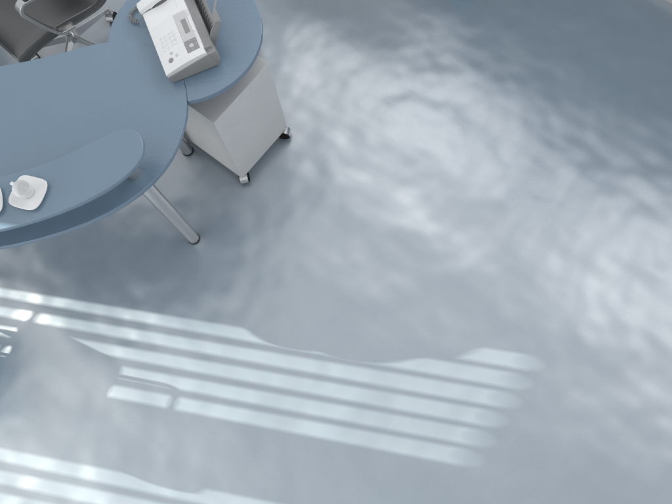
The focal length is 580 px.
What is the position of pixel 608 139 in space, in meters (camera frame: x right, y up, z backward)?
(1.35, 0.56, -2.88)

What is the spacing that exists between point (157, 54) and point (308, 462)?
1804mm

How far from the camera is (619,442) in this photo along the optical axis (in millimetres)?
2463

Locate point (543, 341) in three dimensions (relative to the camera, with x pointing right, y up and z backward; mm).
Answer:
(931, -402, -2609)

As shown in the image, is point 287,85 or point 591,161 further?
point 287,85

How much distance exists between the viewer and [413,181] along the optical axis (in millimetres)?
2884

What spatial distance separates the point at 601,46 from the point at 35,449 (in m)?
3.39

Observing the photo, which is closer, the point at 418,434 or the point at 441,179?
the point at 418,434

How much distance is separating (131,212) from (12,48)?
3.05 feet

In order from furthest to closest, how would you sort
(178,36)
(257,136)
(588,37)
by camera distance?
(588,37) → (257,136) → (178,36)

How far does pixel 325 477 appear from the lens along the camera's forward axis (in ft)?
8.19

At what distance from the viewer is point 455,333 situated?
104 inches

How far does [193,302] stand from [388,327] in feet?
3.05

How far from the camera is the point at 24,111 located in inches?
88.8

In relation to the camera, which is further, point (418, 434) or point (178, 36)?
point (418, 434)

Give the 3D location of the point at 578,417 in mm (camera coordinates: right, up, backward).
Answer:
(1044, -710, -2505)

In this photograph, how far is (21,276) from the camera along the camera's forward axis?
287cm

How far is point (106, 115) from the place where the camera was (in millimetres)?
2224

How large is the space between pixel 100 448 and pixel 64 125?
4.63 feet

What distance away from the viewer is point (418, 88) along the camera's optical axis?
3039 mm

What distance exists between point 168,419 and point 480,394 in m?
1.40

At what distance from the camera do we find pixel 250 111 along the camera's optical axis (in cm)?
255

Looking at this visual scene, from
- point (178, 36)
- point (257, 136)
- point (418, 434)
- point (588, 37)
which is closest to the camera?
point (178, 36)
